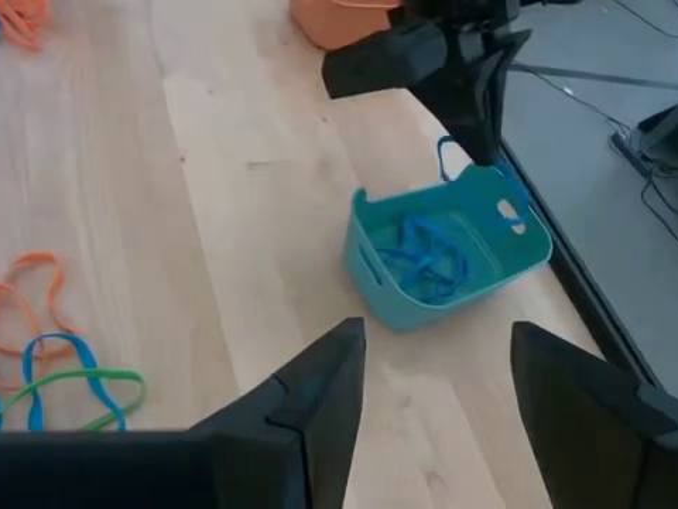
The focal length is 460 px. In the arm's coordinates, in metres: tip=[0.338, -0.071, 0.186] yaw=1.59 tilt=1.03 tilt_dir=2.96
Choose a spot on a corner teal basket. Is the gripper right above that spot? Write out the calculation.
Corner teal basket: pixel (503, 252)
Spot straight below the gripper: (303, 483)
Offset right in the image ≈ 0.148 m
Offset up in the image ≈ 0.190 m
Image right, in the arm's axes = (cos(yaw), sin(yaw)) = (cos(1.59), sin(1.59)) = (-0.019, 1.000)
Image up, in the arm's axes = (-sin(yaw), cos(yaw)) = (-1.000, -0.019)
Move = offset right * image right + offset up * image up = 0.148 * (-0.019, 1.000) + 0.190 * (-1.000, -0.019) = (-0.193, 0.144) m
Target = tip + move = (0.338, -0.071) + (-0.193, 0.144) = (0.145, 0.073) m
Distance to move = sqrt((-0.193)^2 + 0.144^2) = 0.241 m
Lined up (within 0.02 m)? 0.241 >= 0.02, so no
